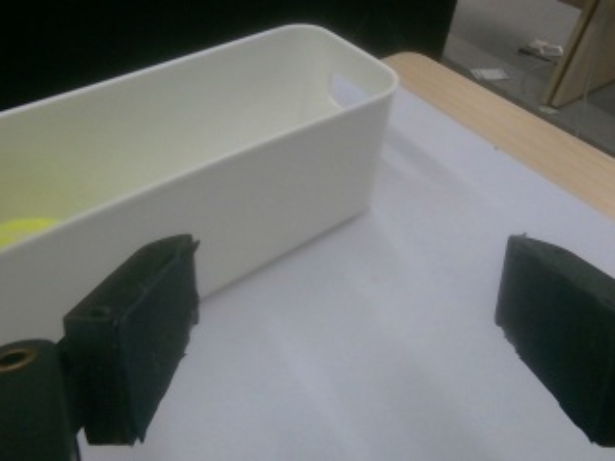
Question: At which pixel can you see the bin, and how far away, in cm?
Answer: (289, 181), 21.6 cm

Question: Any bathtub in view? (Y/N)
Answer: N

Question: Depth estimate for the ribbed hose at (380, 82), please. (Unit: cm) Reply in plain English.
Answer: I don't see the ribbed hose anywhere in the frame.

